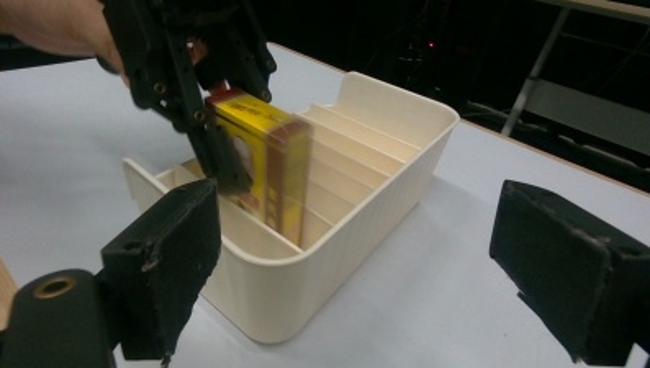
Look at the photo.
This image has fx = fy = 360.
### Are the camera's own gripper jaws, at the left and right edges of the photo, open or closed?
Open

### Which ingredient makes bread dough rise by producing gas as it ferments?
Yeast

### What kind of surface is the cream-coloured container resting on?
A pale, flat tabletop

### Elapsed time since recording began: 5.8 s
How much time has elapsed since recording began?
5.8 seconds

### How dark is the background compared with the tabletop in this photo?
The background is very dark, while the tabletop is much brighter.

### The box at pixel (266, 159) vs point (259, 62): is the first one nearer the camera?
Yep

